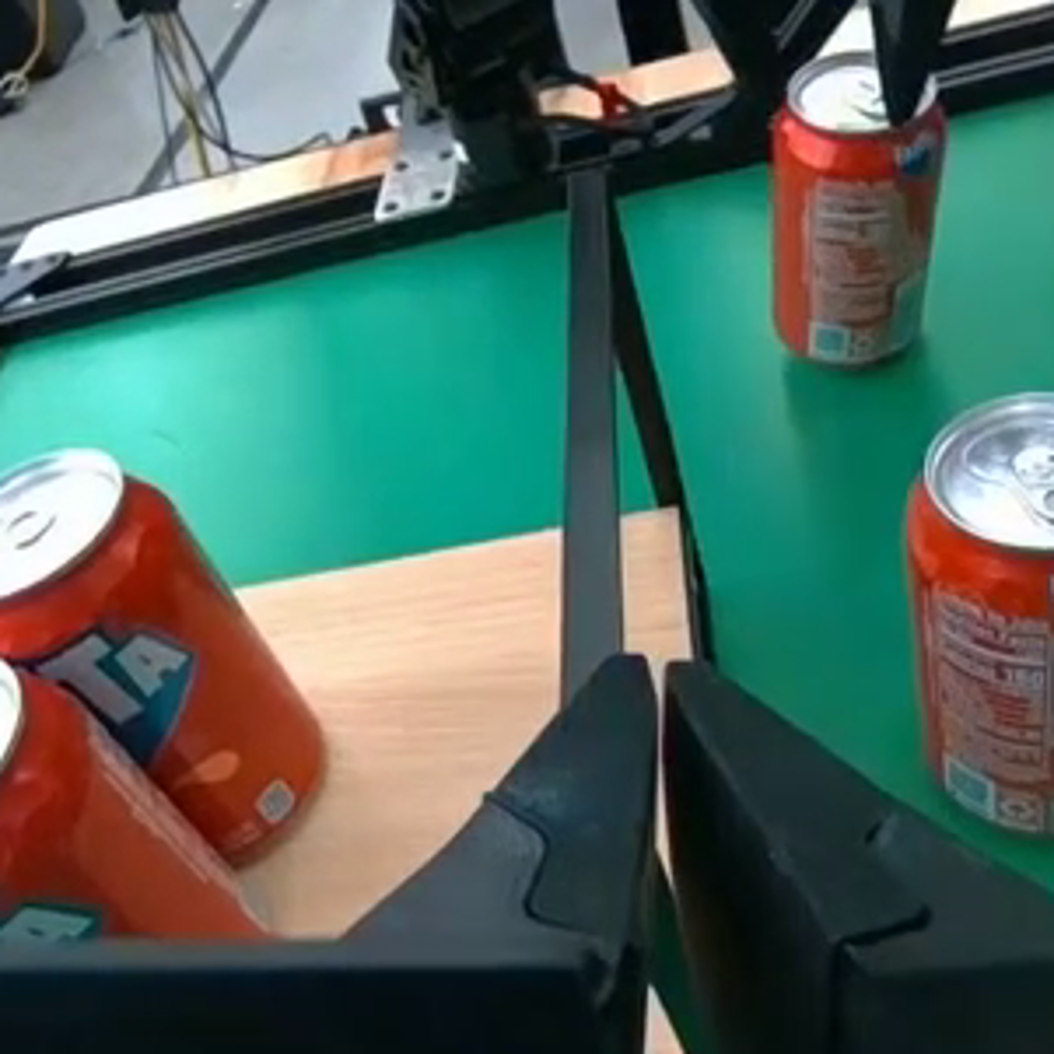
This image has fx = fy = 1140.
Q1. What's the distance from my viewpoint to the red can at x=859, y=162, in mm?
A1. 433 mm

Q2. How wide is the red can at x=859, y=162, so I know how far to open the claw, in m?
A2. 0.065 m

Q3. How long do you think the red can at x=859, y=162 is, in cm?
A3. 12.5 cm

